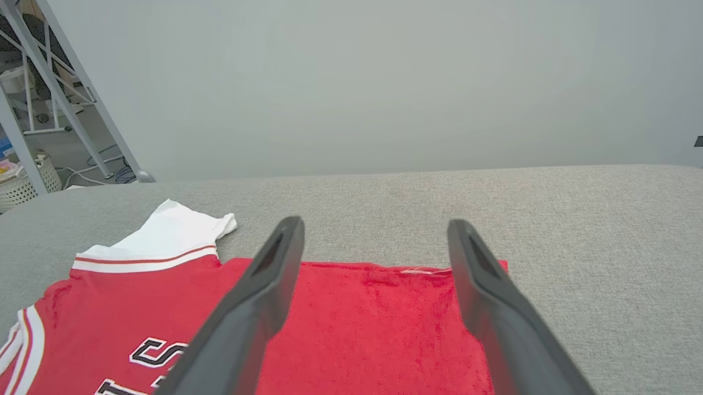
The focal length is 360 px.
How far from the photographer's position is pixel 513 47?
542mm

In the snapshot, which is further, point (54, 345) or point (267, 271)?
point (54, 345)

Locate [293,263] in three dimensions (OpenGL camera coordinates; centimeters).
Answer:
(-1.5, -1.7, -9.3)

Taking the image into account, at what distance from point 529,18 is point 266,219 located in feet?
1.535

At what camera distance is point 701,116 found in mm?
537

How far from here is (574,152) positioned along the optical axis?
24.46 inches

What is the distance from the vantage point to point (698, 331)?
0.236m

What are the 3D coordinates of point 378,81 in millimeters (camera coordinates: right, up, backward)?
(47, 201, -623)

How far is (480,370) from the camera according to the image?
23.9 cm

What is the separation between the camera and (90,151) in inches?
57.55

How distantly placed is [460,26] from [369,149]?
0.887 feet

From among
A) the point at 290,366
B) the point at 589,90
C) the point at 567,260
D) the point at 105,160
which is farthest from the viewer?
the point at 105,160

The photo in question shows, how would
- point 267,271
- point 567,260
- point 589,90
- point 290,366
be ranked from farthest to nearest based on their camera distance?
1. point 589,90
2. point 567,260
3. point 290,366
4. point 267,271

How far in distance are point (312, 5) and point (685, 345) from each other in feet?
1.981

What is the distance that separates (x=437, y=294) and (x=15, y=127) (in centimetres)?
138.0

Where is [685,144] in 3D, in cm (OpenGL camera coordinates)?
(55.8, 8.8, -57.0)

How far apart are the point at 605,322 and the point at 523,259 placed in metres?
0.076

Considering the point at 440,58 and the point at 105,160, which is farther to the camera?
the point at 105,160

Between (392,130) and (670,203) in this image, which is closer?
(670,203)

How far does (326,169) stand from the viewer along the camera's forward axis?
30.05 inches

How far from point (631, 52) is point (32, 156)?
1591 millimetres

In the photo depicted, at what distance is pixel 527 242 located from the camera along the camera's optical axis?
0.328 metres

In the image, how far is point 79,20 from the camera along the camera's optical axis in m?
0.681
